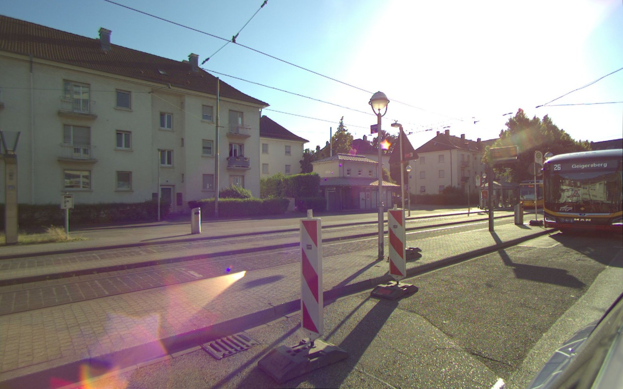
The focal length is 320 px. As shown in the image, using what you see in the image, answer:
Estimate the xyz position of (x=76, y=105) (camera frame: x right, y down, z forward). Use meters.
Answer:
(-15.74, -5.62, 21.97)

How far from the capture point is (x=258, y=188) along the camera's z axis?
3109 cm

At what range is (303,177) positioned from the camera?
103ft

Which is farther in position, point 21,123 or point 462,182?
point 462,182

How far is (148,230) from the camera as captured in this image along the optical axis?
15.5 m

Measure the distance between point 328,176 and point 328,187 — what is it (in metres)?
2.84

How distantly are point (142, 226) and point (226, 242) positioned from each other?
32.8 feet

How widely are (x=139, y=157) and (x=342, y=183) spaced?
18.2 metres

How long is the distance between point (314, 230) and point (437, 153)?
182 ft

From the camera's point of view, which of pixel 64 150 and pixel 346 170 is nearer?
pixel 64 150

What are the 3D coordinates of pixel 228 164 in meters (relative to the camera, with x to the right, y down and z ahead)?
(-7.04, -2.27, 28.85)

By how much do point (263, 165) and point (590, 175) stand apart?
132ft

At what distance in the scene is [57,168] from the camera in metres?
21.0

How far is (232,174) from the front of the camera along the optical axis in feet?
96.4

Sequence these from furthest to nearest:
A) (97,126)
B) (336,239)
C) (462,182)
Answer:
(462,182), (97,126), (336,239)

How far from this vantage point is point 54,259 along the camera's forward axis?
8.58 metres

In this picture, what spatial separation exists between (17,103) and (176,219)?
1160 centimetres

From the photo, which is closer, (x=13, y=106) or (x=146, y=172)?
(x=13, y=106)

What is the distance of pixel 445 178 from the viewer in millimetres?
61897

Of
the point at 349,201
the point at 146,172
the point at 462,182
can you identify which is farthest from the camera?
the point at 462,182

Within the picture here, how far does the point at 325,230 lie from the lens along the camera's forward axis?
14.9 metres

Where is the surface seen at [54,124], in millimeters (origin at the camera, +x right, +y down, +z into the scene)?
(-16433, -4175, 20955)

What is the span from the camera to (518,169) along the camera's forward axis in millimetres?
50113
